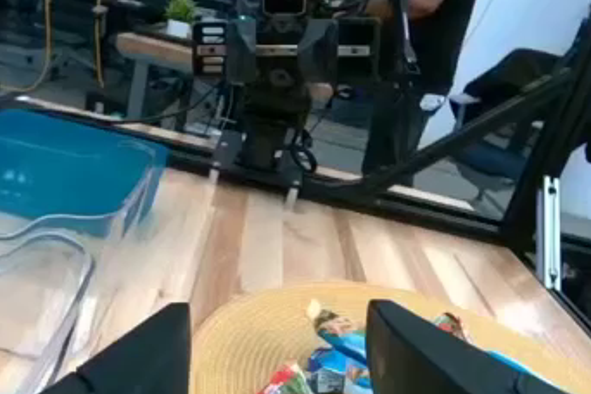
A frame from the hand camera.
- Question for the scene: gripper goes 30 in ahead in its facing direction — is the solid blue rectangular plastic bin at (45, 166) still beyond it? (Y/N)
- N.
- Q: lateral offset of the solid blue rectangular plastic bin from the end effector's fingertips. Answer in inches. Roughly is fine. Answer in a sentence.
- The left/right displacement of the solid blue rectangular plastic bin relative to the tool tip is 7 in left.
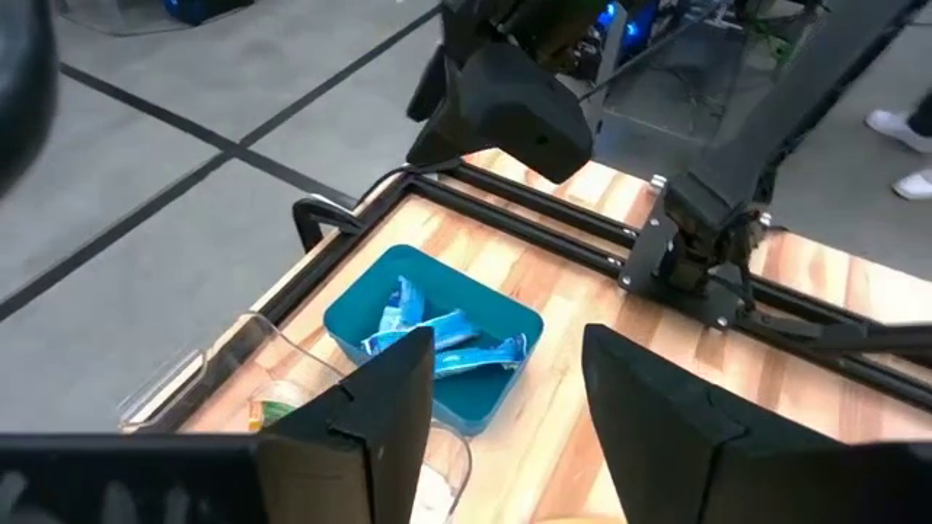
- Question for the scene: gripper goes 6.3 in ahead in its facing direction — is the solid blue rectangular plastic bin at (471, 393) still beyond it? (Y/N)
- Y.
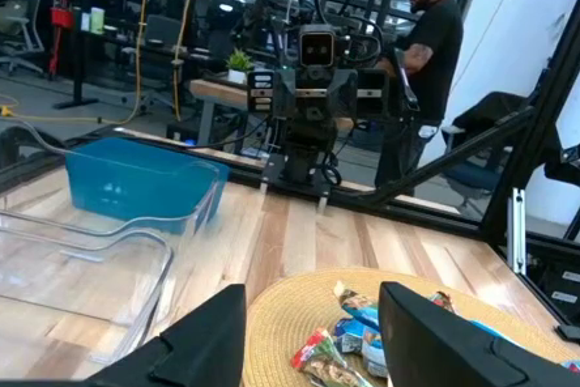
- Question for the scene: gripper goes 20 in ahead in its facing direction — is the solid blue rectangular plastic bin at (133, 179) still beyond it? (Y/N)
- N.
